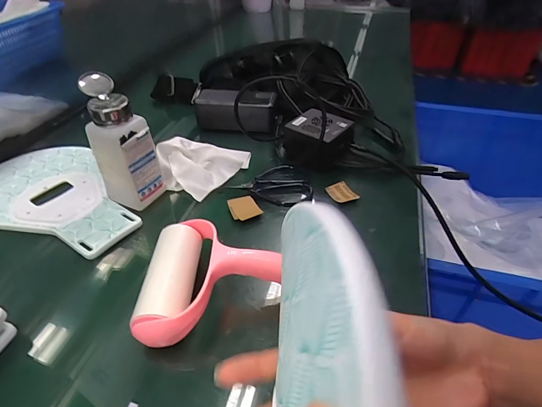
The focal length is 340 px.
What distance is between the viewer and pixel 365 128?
1.828 feet

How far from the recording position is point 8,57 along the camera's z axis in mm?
679

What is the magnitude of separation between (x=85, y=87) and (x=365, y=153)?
35.0 cm

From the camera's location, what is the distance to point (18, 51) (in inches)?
27.54

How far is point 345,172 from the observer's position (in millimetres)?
468

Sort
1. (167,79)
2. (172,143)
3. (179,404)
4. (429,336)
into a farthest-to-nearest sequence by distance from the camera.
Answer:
(167,79), (172,143), (179,404), (429,336)

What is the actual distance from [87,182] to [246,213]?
0.223 m

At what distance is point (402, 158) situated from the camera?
1.531ft

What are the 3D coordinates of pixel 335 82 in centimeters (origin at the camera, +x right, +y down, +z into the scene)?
(11.9, -22.2, 62.3)

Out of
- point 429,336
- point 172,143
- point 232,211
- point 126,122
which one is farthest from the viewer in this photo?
point 172,143

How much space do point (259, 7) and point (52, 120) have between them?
0.871 meters

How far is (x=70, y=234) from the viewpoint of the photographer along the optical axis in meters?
0.380

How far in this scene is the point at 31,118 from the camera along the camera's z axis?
22.01 inches

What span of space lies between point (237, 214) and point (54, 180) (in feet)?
0.853

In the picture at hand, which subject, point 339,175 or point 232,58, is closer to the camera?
point 339,175

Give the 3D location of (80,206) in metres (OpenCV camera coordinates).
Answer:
(-0.233, 0.003, 0.417)

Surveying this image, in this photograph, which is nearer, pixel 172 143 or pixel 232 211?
pixel 232 211

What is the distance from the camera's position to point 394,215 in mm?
418

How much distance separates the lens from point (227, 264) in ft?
0.952

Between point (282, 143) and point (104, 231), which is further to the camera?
point (282, 143)

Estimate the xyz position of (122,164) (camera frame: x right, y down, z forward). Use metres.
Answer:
(-0.163, -0.042, 0.375)

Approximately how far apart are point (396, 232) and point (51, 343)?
87.5cm

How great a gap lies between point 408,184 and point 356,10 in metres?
1.025
